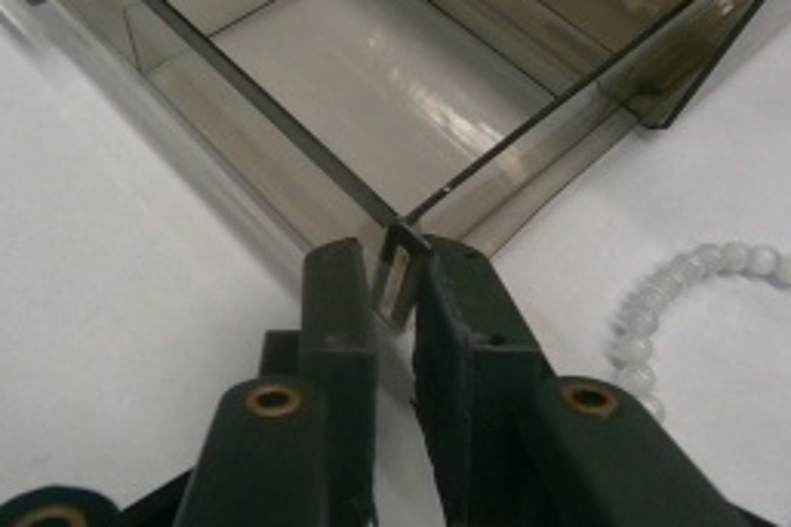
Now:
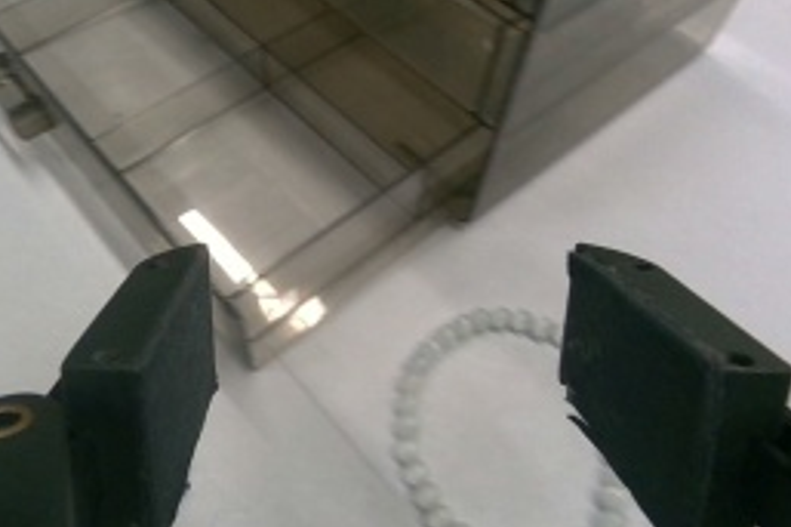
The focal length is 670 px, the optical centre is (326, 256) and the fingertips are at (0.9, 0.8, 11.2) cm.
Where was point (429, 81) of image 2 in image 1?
out of view
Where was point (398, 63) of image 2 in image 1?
out of view
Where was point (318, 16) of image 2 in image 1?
out of view
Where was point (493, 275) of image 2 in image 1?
[708, 201]
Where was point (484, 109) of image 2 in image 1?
out of view
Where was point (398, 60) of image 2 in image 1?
out of view
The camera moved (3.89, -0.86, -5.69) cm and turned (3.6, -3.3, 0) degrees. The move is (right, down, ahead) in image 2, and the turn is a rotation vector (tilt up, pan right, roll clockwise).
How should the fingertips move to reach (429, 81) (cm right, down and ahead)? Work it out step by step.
Same point in image 1: out of view, so can't triangulate
Estimated depth ≈ 18.0 cm
Right of the camera = (x − centre x) × depth ÷ focal length = (429 − 326) × 18.0 ÷ 670 = 2.8 cm
Down from the camera = (y − centre y) × depth ÷ focal length = (81 − 256) × 18.0 ÷ 670 = -4.7 cm
Offset = (right, down, depth) − fingertips = (2.8, -4.7, 18.0) − (0.9, 0.8, 11.2) = (1.9, -5.5, 6.8) cm
Between the fingers? no
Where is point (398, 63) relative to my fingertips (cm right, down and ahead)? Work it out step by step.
Same point in image 1: out of view, so can't triangulate
Estimated depth ≈ 18.6 cm
Right of the camera = (x − centre x) × depth ÷ focal length = (398 − 326) × 18.6 ÷ 670 = 2.0 cm
Down from the camera = (y − centre y) × depth ÷ focal length = (63 − 256) × 18.6 ÷ 670 = -5.4 cm
Offset = (right, down, depth) − fingertips = (2.0, -5.4, 18.6) − (0.9, 0.8, 11.2) = (1.1, -6.2, 7.4) cm
Between the fingers? no
